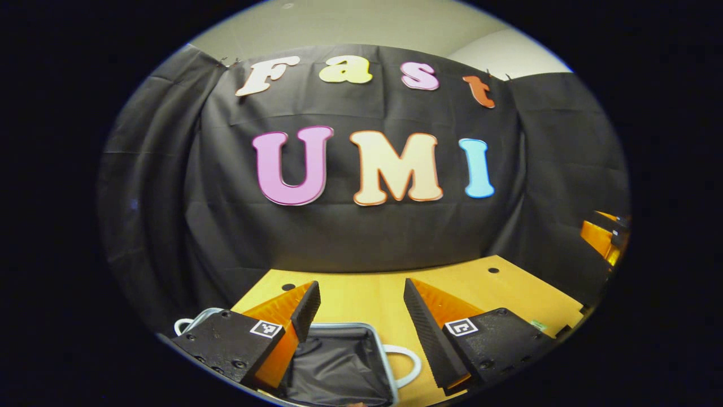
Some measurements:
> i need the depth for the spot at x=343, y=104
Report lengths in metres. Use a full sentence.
From the viewpoint of this photo, the spot at x=343, y=104 is 0.584 m away.
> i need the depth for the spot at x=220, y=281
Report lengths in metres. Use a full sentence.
From the viewpoint of this photo, the spot at x=220, y=281 is 0.639 m away.
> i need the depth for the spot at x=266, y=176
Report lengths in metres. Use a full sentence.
From the viewpoint of this photo, the spot at x=266, y=176 is 0.591 m away.
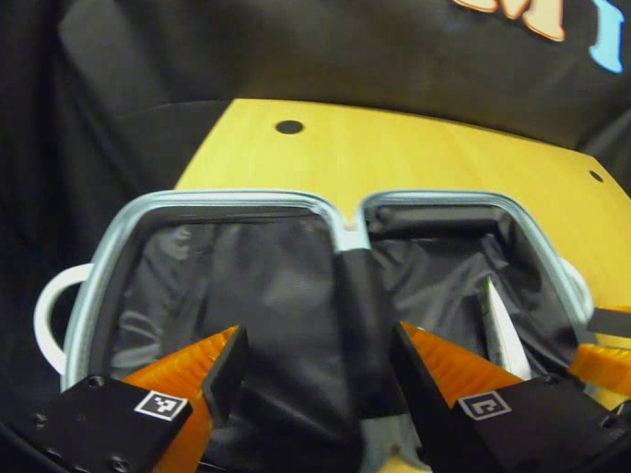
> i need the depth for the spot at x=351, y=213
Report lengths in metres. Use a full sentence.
From the viewpoint of this photo, the spot at x=351, y=213 is 0.375 m away.
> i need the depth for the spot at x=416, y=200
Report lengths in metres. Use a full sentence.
From the viewpoint of this photo, the spot at x=416, y=200 is 0.291 m away.
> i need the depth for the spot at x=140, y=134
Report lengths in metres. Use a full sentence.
From the viewpoint of this photo, the spot at x=140, y=134 is 0.573 m away.
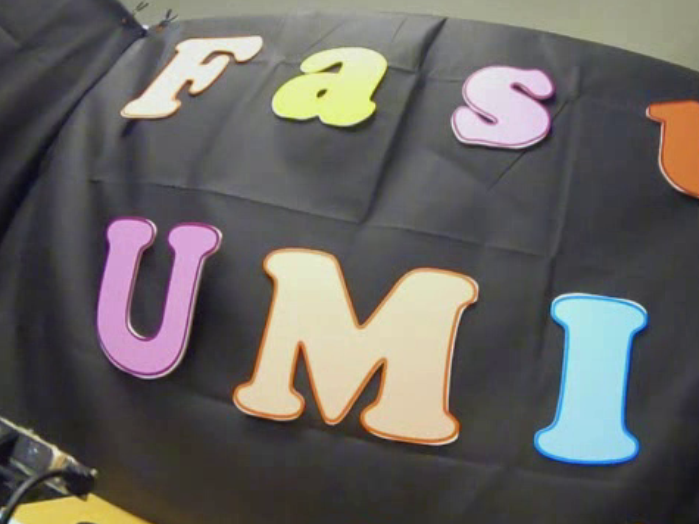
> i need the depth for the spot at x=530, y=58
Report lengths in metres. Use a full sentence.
From the viewpoint of this photo, the spot at x=530, y=58 is 0.945 m away.
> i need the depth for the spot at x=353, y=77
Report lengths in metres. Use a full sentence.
From the viewpoint of this photo, the spot at x=353, y=77 is 0.990 m away.
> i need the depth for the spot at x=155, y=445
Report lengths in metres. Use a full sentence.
From the viewpoint of this photo, the spot at x=155, y=445 is 0.744 m away.
